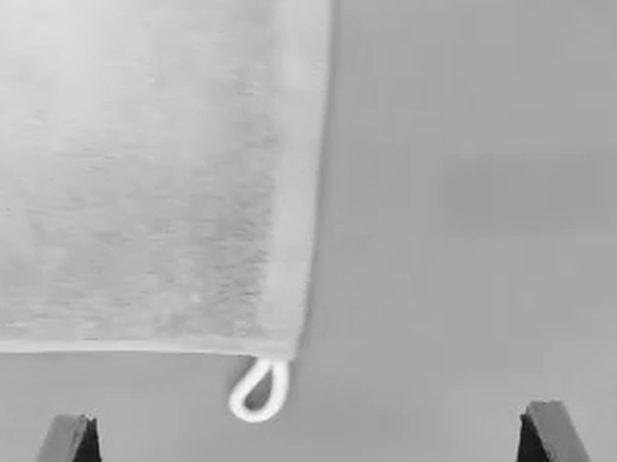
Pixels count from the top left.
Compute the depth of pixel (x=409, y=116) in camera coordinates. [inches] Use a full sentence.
The camera sees pixel (x=409, y=116) at a depth of 10.8 in.
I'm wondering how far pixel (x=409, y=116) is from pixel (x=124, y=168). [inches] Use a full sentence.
Pixel (x=409, y=116) lies at a distance from pixel (x=124, y=168) of about 4.2 in.
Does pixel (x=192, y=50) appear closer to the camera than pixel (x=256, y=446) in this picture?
yes
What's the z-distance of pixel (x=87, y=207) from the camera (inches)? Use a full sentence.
Pixel (x=87, y=207) has a depth from the camera of 10.8 in.
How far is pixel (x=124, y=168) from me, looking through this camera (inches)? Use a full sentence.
The distance from the camera to pixel (x=124, y=168) is 10.6 in.
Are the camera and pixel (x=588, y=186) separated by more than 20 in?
no
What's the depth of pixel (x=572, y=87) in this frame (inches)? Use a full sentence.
From where the picture was taken, pixel (x=572, y=87) is about 10.8 in away.
